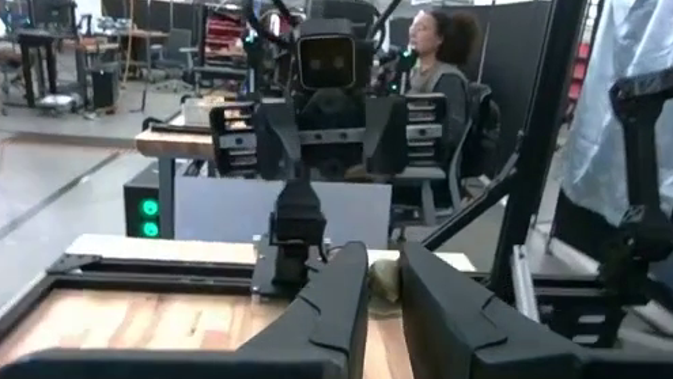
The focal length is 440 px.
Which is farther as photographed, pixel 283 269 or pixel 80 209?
pixel 80 209

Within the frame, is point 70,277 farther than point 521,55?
No

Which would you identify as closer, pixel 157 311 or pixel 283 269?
pixel 157 311

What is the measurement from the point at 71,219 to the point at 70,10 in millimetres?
3428

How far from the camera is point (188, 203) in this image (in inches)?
65.56

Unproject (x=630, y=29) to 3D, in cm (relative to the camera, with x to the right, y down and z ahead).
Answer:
(165.4, -90.4, 241.0)

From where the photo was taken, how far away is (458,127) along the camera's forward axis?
6.878 feet

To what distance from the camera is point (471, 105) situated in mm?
2096

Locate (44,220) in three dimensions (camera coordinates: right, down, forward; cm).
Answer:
(-181.1, 19.3, 275.0)

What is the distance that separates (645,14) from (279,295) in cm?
264.9

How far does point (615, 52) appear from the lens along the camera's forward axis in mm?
2497

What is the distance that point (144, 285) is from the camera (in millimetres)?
704

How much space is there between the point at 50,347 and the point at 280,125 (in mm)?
481

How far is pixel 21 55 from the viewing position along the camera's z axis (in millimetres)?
5032

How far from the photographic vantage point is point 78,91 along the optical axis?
525.1 cm

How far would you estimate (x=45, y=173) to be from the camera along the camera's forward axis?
11.500 feet

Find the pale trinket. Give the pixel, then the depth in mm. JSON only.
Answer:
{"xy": [385, 283], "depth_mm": 102}

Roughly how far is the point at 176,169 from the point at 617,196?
2.302 m
